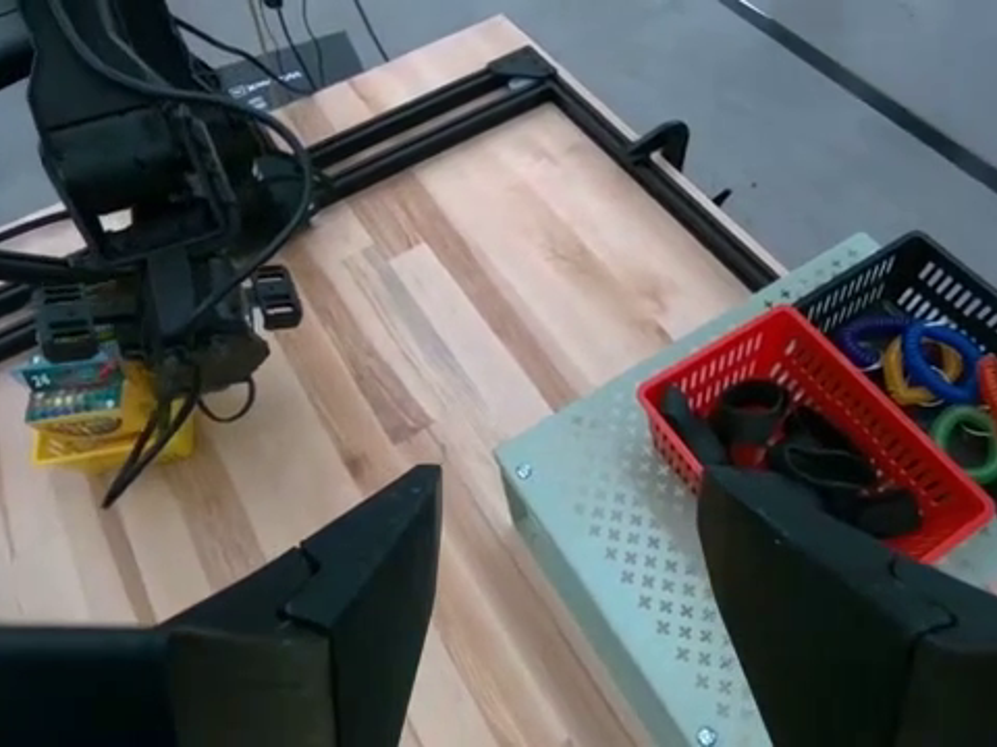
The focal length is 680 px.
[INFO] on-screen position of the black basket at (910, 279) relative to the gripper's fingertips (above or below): above
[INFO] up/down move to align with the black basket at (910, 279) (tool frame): down: 3.7 centimetres
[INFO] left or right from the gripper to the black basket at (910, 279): right
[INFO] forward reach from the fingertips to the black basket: 33.2 centimetres
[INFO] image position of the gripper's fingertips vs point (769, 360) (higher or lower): lower
